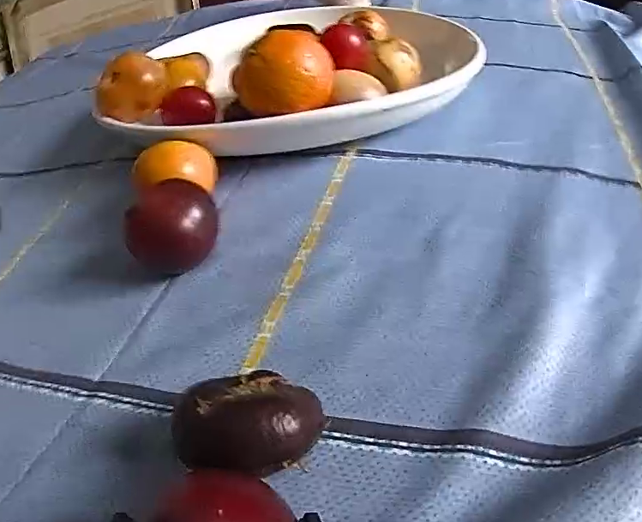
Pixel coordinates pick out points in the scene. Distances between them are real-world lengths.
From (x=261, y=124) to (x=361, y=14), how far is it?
8.06 inches

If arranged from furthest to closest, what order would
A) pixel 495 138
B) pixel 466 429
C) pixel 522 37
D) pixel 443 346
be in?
pixel 522 37 > pixel 495 138 > pixel 443 346 > pixel 466 429

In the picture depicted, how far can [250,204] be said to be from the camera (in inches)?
9.98

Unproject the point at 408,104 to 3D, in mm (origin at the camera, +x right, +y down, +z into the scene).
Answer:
(44, -78, 251)

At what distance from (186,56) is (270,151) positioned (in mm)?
146

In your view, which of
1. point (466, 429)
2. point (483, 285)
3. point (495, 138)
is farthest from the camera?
point (495, 138)

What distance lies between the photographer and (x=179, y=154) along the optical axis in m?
0.24

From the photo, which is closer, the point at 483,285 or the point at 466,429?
the point at 466,429

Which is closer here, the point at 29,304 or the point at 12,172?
the point at 29,304

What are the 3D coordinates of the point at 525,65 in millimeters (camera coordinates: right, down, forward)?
(165, -161, 379)

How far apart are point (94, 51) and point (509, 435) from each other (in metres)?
0.69

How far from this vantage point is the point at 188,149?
0.24 metres

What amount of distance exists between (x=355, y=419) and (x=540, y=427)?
0.189 ft

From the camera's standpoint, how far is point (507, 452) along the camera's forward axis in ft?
0.45

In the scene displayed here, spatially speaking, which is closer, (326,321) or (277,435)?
(277,435)

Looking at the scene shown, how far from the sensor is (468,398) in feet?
0.51

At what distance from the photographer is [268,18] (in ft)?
1.43

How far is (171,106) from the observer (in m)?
0.29

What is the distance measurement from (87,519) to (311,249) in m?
0.14

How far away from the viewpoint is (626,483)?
0.12 meters

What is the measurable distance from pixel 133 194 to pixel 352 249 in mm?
136

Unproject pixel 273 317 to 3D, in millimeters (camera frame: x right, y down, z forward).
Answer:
(-17, 21, 192)

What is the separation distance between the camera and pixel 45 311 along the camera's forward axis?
8.41 inches
